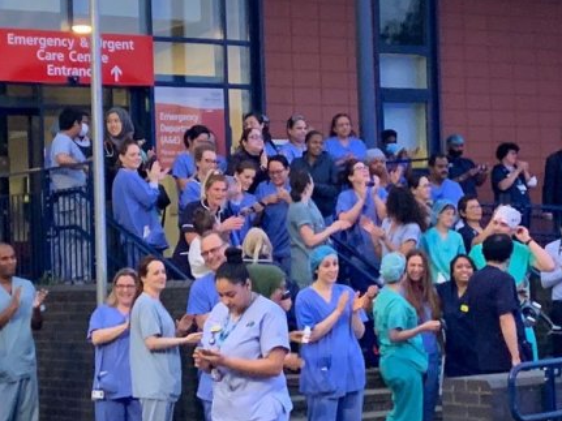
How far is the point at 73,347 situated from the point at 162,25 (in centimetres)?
699

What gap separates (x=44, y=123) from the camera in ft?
64.2

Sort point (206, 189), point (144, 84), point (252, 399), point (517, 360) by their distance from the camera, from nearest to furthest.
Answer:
point (252, 399), point (517, 360), point (206, 189), point (144, 84)

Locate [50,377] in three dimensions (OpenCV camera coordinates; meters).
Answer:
(-2.13, 1.54, 14.74)

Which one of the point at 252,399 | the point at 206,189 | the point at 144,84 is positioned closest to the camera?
the point at 252,399

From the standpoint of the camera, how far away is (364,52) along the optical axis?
19.5m

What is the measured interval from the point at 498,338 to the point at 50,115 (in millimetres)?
9068

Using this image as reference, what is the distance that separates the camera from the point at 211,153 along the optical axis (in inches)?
592

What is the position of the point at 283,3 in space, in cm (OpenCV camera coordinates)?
(4, -284, 2166)

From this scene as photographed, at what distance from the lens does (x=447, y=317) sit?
12853 millimetres

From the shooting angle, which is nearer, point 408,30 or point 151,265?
point 151,265

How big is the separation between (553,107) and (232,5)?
5.62 m

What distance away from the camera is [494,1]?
77.6 feet

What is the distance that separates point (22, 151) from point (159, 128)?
1846 millimetres

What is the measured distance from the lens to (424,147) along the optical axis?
22.9m

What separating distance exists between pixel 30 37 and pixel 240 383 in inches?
429

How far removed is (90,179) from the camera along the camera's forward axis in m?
15.0

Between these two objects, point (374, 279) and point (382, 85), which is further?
point (382, 85)

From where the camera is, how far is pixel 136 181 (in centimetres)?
1463

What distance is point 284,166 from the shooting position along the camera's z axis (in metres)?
15.3

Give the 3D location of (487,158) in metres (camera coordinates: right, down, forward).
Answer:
(3.01, -0.76, 23.24)

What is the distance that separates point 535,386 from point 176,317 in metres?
3.67
